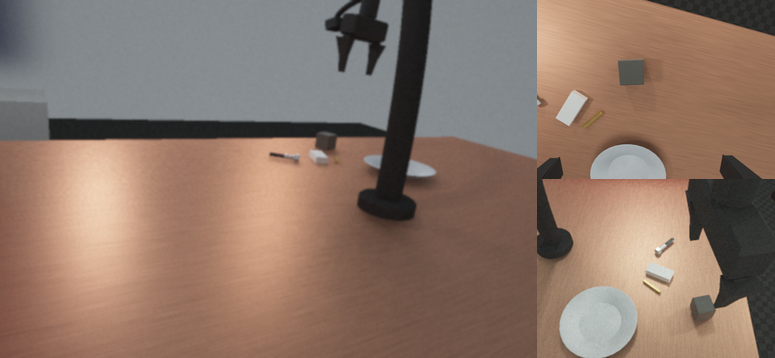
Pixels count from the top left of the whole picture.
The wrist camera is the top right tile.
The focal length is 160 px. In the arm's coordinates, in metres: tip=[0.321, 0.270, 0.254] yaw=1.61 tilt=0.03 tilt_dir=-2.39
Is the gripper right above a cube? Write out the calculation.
Cube: at (631, 71)
Spot straight below the gripper: (644, 91)
Error right in the image ≈ -0.018 m
Error up in the image ≈ 0.040 m
Image right, in the arm's axes = (cos(yaw), sin(yaw)) = (cos(1.61), sin(1.61)) = (-0.039, 0.999)
Image up, in the arm's axes = (-sin(yaw), cos(yaw)) = (-0.999, -0.039)
Move = error right × image right + error up × image up = -0.018 × (-0.039, 0.999) + 0.040 × (-0.999, -0.039) = (-0.039, -0.020) m
New position = tip + move = (0.321, 0.270) + (-0.039, -0.020) = (0.282, 0.250) m
Distance to move = √((-0.039)² + (-0.020)²) = 0.044 m
Lined up (within 0.02 m)? 0.044 ≥ 0.02, so no
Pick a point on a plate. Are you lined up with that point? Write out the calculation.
Plate: at (628, 171)
Spot straight below the gripper: (644, 91)
Error right in the image ≈ -0.034 m
Error up in the image ≈ -0.171 m
Image right, in the arm's axes = (cos(yaw), sin(yaw)) = (cos(1.61), sin(1.61)) = (-0.039, 0.999)
Image up, in the arm's axes = (-sin(yaw), cos(yaw)) = (-0.999, -0.039)
Move = error right × image right + error up × image up = -0.034 × (-0.039, 0.999) + (-0.171) × (-0.999, -0.039) = (0.172, -0.027) m
New position = tip + move = (0.321, 0.270) + (0.172, -0.027) = (0.493, 0.243) m
Distance to move = √(0.172² + (-0.027)²) = 0.174 m
Lined up (within 0.02 m)? 0.174 ≥ 0.02, so no
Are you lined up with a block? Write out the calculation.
Block: at (571, 107)
Spot straight below the gripper: (644, 91)
Error right in the image ≈ -0.126 m
Error up in the image ≈ -0.026 m
Image right, in the arm's axes = (cos(yaw), sin(yaw)) = (cos(1.61), sin(1.61)) = (-0.039, 0.999)
Image up, in the arm's axes = (-sin(yaw), cos(yaw)) = (-0.999, -0.039)
Move = error right × image right + error up × image up = -0.126 × (-0.039, 0.999) + (-0.026) × (-0.999, -0.039) = (0.031, -0.125) m
New position = tip + move = (0.321, 0.270) + (0.031, -0.125) = (0.352, 0.145) m
Distance to move = √(0.031² + (-0.125)²) = 0.129 m
Lined up (within 0.02 m)? 0.129 ≥ 0.02, so no
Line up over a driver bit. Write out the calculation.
Driver bit: at (592, 119)
Spot straight below the gripper: (644, 91)
Error right in the image ≈ -0.094 m
Error up in the image ≈ -0.051 m
Image right, in the arm's axes = (cos(yaw), sin(yaw)) = (cos(1.61), sin(1.61)) = (-0.039, 0.999)
Image up, in the arm's axes = (-sin(yaw), cos(yaw)) = (-0.999, -0.039)
Move = error right × image right + error up × image up = -0.094 × (-0.039, 0.999) + (-0.051) × (-0.999, -0.039) = (0.055, -0.092) m
New position = tip + move = (0.321, 0.270) + (0.055, -0.092) = (0.376, 0.178) m
Distance to move = √(0.055² + (-0.092)²) = 0.107 m
Lined up before the move (within 0.02 m)? 0.107 ≥ 0.02, so no
